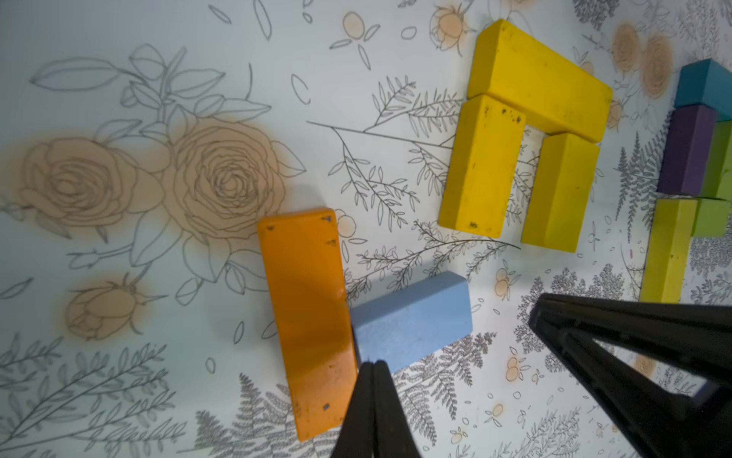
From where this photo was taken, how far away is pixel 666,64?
Approximately 190 millimeters
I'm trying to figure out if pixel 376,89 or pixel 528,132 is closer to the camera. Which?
Pixel 376,89
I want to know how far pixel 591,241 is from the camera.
Approximately 184 millimeters
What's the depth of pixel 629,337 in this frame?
Approximately 96 millimeters
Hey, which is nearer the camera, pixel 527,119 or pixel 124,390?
Pixel 124,390
